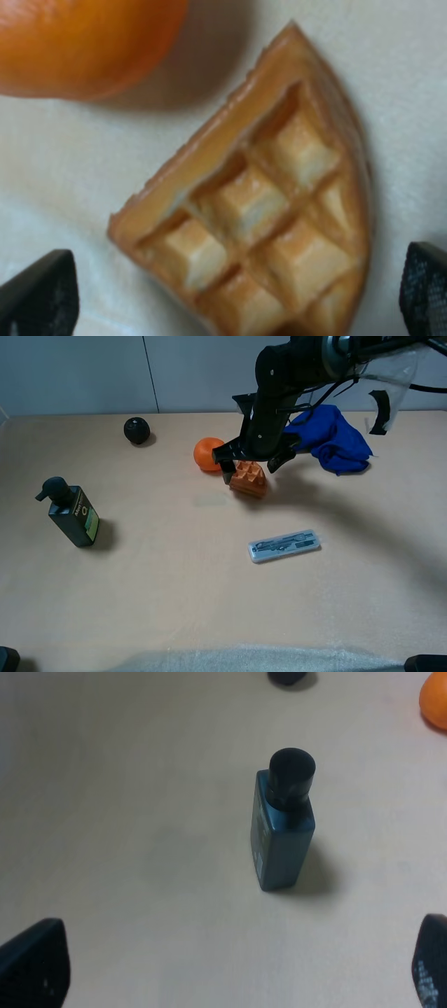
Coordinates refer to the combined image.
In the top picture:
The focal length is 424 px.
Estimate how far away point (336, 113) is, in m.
0.113
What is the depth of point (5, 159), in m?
0.145
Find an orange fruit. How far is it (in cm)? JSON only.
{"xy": [84, 42], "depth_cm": 9.8}
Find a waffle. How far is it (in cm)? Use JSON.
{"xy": [265, 224], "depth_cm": 11.0}
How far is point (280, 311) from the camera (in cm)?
11.4
